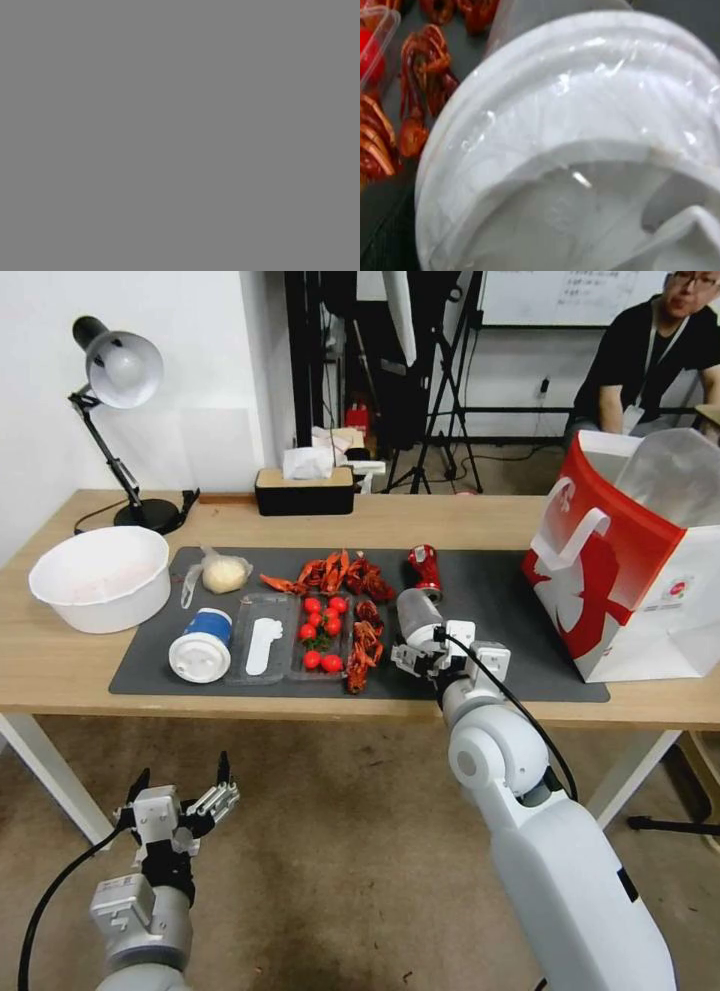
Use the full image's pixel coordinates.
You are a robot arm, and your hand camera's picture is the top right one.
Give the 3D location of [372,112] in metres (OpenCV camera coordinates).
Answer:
(-0.083, -0.008, 0.155)

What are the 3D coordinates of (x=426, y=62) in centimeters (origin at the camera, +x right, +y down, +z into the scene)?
(-7.1, -3.4, 19.6)

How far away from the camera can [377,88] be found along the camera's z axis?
207 millimetres

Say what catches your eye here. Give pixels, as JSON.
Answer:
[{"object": "cup", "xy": [591, 185]}]

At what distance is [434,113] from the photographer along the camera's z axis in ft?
0.633

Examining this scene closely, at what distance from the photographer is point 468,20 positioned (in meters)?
0.243

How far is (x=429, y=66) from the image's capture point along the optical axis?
191 mm

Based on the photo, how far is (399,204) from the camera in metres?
0.085

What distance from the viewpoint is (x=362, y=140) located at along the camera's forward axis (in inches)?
5.80

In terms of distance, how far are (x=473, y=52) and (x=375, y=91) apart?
0.068 m

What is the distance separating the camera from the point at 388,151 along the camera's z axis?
0.497 ft

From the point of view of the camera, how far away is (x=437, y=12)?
0.259 m
